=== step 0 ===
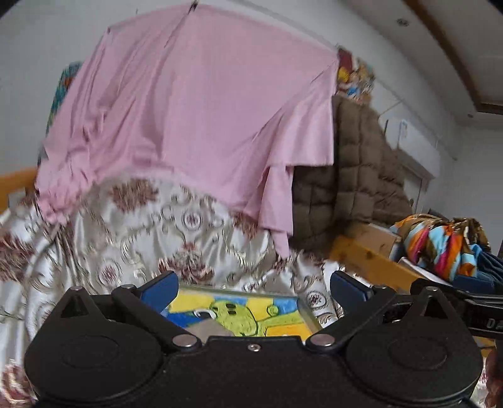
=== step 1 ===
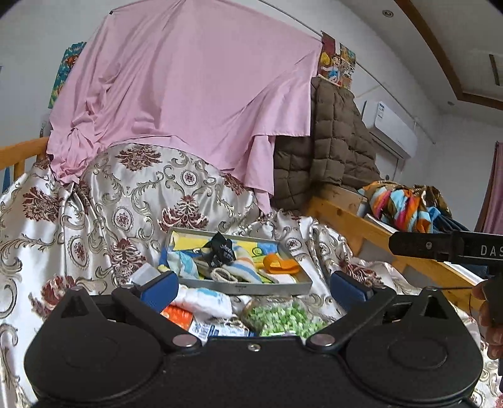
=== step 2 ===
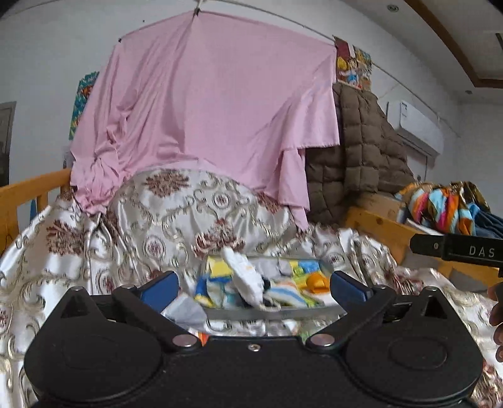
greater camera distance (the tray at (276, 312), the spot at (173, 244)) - the spot at (173, 244)
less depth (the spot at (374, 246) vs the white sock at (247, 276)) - the white sock at (247, 276)
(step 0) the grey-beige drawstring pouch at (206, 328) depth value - 433 millimetres
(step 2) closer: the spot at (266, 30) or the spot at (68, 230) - the spot at (68, 230)
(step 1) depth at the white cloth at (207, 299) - 364 millimetres
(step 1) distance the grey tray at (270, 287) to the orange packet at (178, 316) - 237 millimetres
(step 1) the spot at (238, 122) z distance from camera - 1169 millimetres
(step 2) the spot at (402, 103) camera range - 1372 millimetres
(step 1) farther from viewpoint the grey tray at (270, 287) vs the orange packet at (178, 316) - the grey tray
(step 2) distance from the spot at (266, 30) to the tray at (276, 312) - 1433 millimetres
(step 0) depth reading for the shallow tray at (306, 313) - 558 millimetres
